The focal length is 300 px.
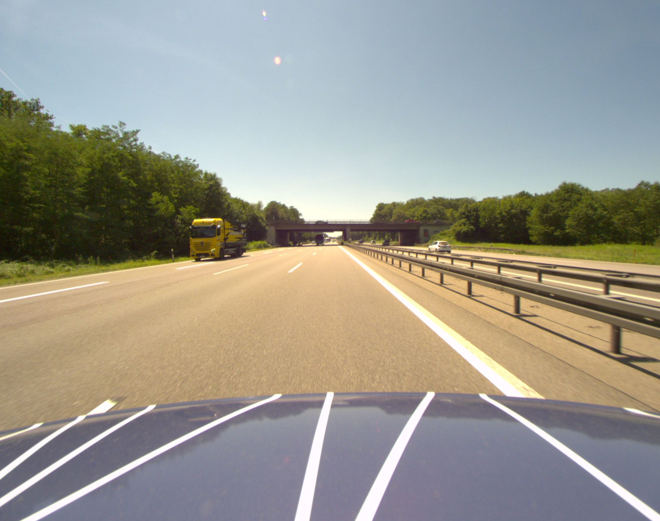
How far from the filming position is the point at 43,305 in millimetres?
8793

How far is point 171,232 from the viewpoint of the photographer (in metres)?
32.9

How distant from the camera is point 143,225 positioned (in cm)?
3712

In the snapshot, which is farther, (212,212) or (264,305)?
(212,212)

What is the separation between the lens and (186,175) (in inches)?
1535

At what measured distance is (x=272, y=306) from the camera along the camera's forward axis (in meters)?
7.65

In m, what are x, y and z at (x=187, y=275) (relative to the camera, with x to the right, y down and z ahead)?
(-7.55, 0.75, 15.76)

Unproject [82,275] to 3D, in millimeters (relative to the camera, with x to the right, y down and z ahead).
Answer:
(-14913, 903, 17953)

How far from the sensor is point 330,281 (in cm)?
1179

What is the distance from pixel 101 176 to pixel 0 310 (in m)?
23.1

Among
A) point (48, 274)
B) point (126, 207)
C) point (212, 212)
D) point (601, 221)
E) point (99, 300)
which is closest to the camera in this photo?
point (99, 300)

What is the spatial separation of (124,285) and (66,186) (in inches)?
880

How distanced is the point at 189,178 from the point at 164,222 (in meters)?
9.90

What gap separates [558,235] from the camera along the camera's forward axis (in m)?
58.3

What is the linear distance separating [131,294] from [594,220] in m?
71.6

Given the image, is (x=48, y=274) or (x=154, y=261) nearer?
(x=48, y=274)

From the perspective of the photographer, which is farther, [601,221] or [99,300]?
[601,221]

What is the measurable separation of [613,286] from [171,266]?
80.1 ft

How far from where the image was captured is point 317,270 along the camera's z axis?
16150mm

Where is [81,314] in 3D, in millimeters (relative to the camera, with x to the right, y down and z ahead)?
(-6156, 1325, 7428)

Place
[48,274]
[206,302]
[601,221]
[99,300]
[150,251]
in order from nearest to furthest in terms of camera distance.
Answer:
[206,302]
[99,300]
[48,274]
[150,251]
[601,221]

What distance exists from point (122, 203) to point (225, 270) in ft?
60.8

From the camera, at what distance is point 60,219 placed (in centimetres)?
2599
